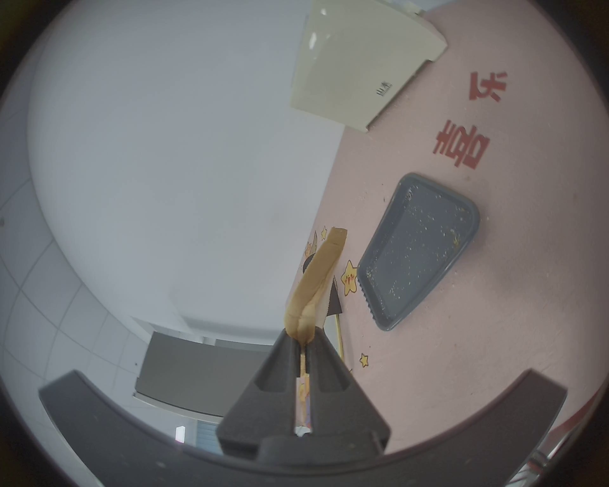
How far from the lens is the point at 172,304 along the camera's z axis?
95.9 centimetres

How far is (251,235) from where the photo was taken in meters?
0.618

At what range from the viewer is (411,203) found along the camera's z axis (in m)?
0.161

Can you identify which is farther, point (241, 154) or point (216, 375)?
point (216, 375)

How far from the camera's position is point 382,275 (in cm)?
19.7

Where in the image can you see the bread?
(315, 282)

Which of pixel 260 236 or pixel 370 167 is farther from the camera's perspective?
pixel 260 236

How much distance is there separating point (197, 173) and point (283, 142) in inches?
11.51

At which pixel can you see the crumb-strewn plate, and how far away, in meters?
(419,248), 0.146 meters

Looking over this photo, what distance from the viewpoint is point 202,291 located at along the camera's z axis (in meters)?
0.846

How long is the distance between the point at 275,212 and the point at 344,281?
360 millimetres

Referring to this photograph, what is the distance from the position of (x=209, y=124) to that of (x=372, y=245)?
0.515 metres

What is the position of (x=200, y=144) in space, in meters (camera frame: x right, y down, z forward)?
(-0.306, -0.291, 0.393)

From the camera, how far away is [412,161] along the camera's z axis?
16.6cm

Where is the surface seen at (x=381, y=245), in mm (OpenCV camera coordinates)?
(102, 3, 208)

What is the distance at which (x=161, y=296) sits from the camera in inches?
35.22

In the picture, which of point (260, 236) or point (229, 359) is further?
point (229, 359)

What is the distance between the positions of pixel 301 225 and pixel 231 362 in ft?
3.323

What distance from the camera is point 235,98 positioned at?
0.328 m
